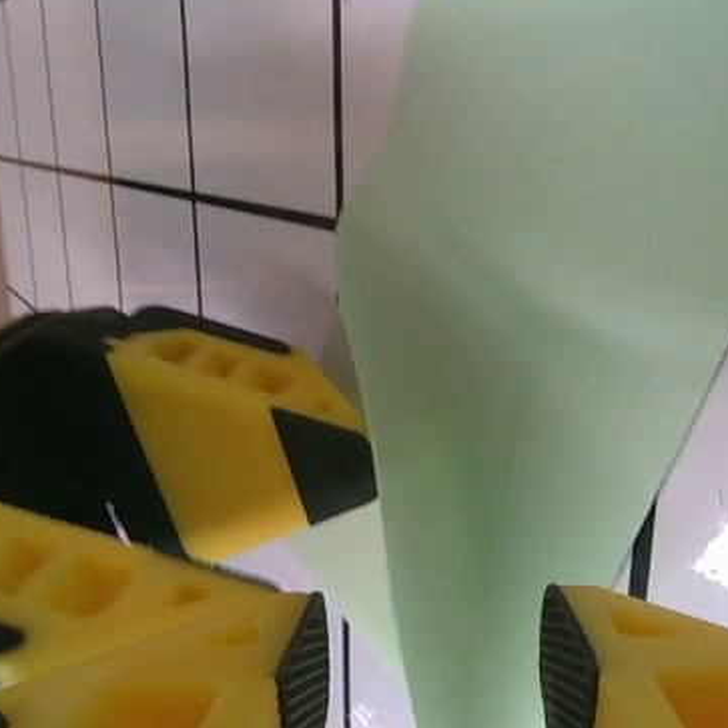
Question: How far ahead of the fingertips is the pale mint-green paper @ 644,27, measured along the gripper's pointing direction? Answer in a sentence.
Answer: The forward distance from the fingertips along the gripper's axis to the pale mint-green paper @ 644,27 is 6 centimetres.

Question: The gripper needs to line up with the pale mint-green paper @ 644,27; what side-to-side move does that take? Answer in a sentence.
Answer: The arm's lateral step to align the jaws with the pale mint-green paper @ 644,27 is 3 centimetres right.

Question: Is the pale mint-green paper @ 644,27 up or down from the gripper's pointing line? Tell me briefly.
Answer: You'd move up.

